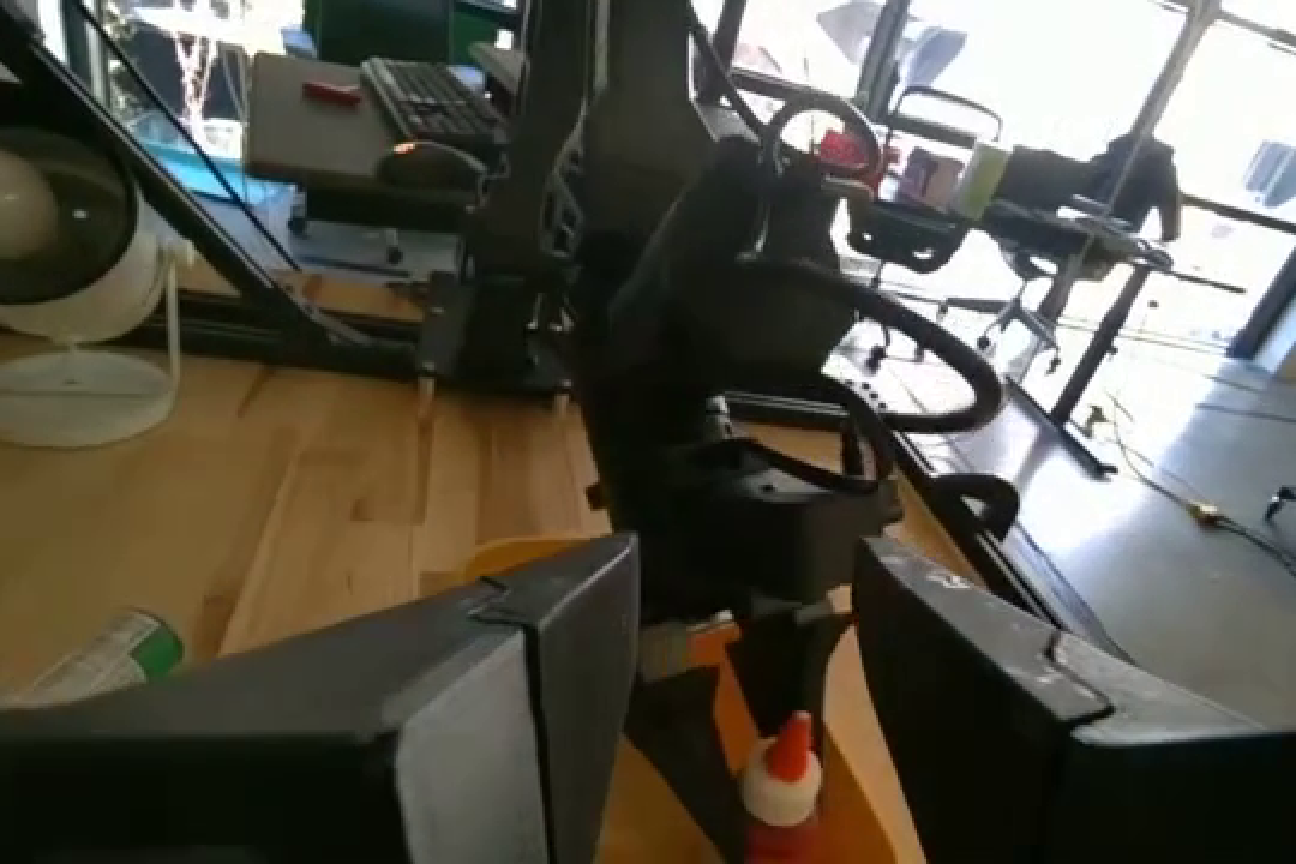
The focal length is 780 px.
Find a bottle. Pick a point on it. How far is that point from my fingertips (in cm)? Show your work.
Where the fingertips would meet: at (759, 564), depth ≈ 10.9 cm
Bottle: at (781, 776), depth ≈ 27.8 cm
Forward = object depth - fingertip depth = 27.8 - 10.9 = 16.9 cm
Right of the fingertips ≈ 2.4 cm
Down from the fingertips ≈ 10.5 cm
Distance = √(forward² + right² + down²) = √(16.9² + 2.4² + 10.5²) = 20.0 cm
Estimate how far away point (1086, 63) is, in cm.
336.3
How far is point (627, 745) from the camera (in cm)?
38.1
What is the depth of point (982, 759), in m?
0.071
